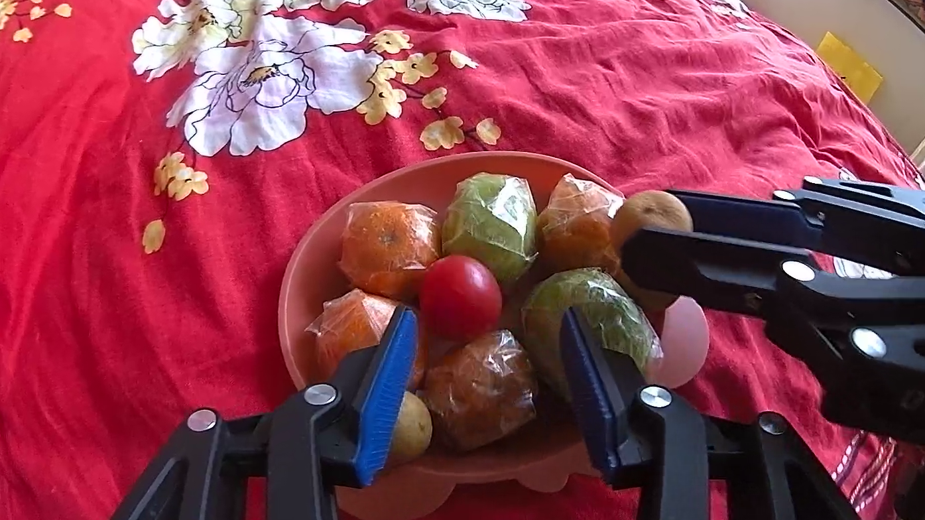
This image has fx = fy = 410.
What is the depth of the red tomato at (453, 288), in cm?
13.7
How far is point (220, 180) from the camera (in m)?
0.17
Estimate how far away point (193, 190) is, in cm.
16.4
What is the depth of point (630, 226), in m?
0.11
